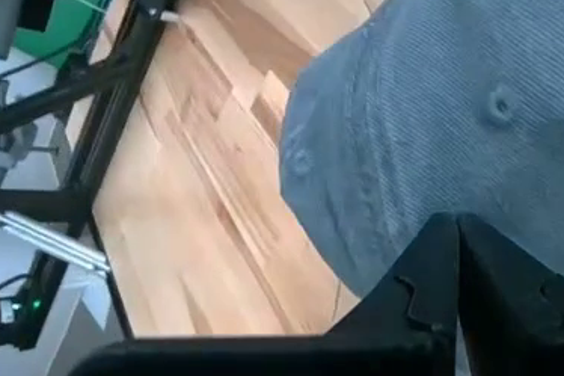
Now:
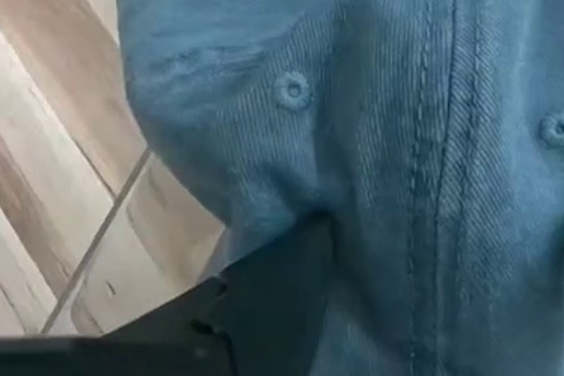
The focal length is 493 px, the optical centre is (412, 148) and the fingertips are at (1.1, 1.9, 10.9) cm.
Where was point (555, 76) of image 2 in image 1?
[483, 55]
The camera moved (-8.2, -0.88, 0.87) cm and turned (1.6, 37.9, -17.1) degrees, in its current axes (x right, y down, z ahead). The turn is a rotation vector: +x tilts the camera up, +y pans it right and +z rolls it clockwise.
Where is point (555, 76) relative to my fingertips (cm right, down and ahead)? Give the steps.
Match in image 1: (483, 55)
Lens distortion: small
Corrected for the turn = (483, 55) rotated by (-1.6, -37.9, 17.1) degrees = (165, 34)
Disparity in x = 165 − 555 = -390 px
Pixels from centre = 165 − 412 = -247 px
Depth = (focal length × move right − pixels from centre × move ahead) / disparity = (493 × (-8.2) − (-247) × 0.87) / (-390) = (-4042.6 − (-214.89)) / (-390) = -3827.71 / (-390) = 9.8 cm
Right of the camera = (x − centre x) × depth / focal length = (555 − 412) × 9.8 / 493 = 2.8 cm
Down from the camera = (y − centre y) × depth / focal length = (76 − 148) × 9.8 / 493 = -1.4 cm
Offset = (right, down, depth) − fingertips = (2.8, -1.4, 9.8) − (1.1, 1.9, 10.9) = (1.7, -3.3, -1.1) cm
Between the fingers? no
